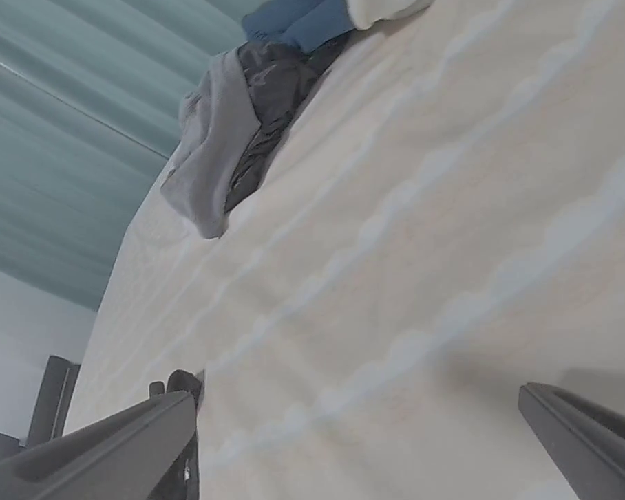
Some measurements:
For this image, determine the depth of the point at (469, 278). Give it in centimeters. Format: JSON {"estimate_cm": 14.0}
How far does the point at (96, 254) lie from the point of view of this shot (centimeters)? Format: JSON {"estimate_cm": 223.9}
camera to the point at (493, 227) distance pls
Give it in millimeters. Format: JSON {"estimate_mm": 139}
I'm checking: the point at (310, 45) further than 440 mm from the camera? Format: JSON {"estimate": false}
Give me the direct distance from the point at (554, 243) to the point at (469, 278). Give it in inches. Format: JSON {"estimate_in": 1.5}
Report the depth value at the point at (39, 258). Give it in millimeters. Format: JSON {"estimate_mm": 2189}
